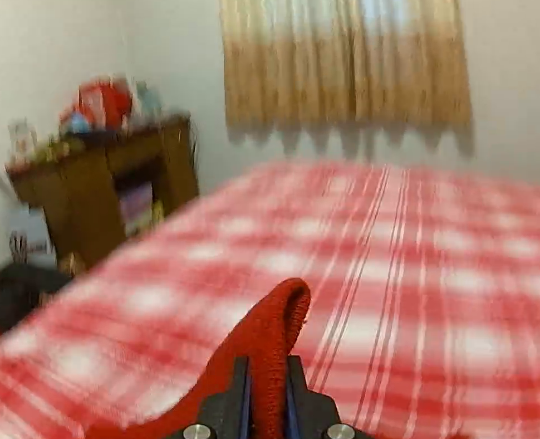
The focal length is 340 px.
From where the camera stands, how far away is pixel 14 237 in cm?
157.1

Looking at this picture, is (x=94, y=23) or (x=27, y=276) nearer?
(x=27, y=276)

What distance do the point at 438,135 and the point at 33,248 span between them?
2.392 meters

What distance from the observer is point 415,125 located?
1835 millimetres

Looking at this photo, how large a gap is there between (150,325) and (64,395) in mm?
167

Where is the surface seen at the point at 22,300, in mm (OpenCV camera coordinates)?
(-1199, 336, 1308)

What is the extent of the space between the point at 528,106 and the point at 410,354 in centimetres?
191.7

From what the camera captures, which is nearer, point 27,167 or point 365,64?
point 27,167

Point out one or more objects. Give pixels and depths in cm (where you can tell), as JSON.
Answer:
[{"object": "red garment", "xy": [279, 339]}, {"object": "bed", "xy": [482, 312], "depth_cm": 41.7}]

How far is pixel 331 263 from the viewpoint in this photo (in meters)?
0.590

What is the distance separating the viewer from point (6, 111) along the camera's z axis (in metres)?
1.522

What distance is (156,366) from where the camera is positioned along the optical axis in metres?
0.386

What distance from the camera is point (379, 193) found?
925mm

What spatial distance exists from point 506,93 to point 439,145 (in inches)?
21.57

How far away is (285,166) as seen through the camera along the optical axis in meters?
1.286

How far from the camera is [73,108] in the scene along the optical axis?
1927mm

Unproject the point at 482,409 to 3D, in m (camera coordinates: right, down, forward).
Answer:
(0.232, 0.190, 0.272)

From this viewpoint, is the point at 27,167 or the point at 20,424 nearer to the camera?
the point at 20,424
